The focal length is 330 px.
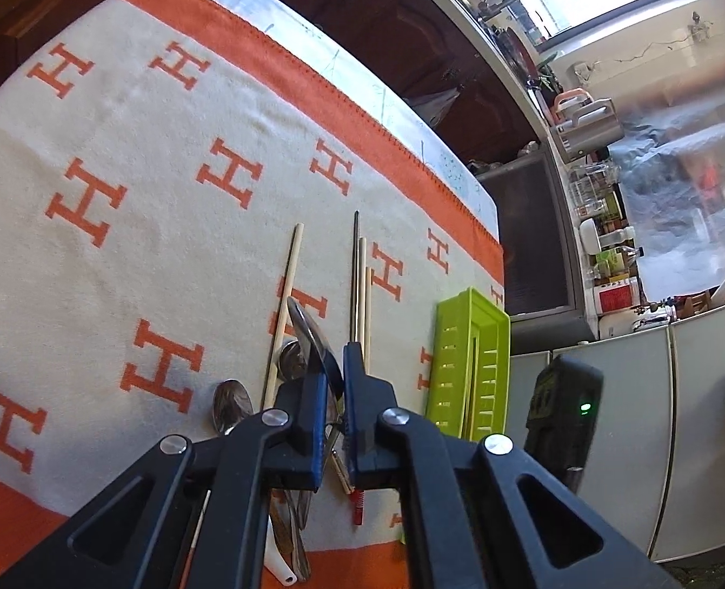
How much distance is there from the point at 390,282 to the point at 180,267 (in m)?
0.200

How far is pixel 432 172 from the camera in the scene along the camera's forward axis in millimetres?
438

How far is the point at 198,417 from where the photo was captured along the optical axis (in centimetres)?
18.1

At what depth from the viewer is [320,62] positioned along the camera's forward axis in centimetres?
32.9

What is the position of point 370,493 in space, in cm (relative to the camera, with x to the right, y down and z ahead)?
(1.1, 18.3, 26.6)

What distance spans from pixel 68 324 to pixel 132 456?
0.086 metres

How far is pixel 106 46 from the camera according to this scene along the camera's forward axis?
0.148m

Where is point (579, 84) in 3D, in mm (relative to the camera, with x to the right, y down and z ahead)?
(1059, -941, 1082)

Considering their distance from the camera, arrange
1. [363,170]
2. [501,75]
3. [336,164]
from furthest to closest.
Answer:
1. [501,75]
2. [363,170]
3. [336,164]

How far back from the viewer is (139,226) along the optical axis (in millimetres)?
172

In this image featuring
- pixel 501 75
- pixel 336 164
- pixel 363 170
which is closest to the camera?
pixel 336 164

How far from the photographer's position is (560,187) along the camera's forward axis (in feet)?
2.737

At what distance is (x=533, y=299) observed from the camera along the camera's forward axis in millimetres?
824

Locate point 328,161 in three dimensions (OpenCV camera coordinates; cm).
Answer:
(-3.1, -12.7, 30.1)

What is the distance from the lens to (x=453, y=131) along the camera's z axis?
3.305 ft

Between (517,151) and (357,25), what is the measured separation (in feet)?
2.313

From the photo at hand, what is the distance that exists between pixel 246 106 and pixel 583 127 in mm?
1221

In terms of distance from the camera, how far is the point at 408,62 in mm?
791

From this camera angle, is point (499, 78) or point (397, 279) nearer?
point (397, 279)

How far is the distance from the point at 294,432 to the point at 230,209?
19.0 centimetres

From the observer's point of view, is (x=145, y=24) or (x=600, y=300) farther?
(x=600, y=300)

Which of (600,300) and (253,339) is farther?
(600,300)

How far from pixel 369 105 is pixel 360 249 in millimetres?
213
